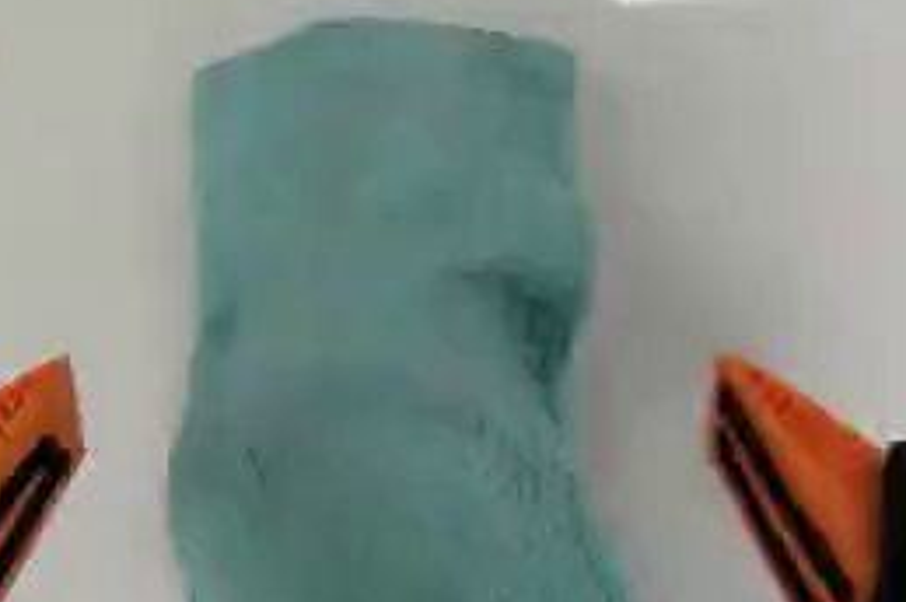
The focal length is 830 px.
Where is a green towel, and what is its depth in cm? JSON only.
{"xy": [393, 554], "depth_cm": 22.3}
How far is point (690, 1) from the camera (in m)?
0.307
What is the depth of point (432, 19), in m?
0.309
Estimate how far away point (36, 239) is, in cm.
29.9
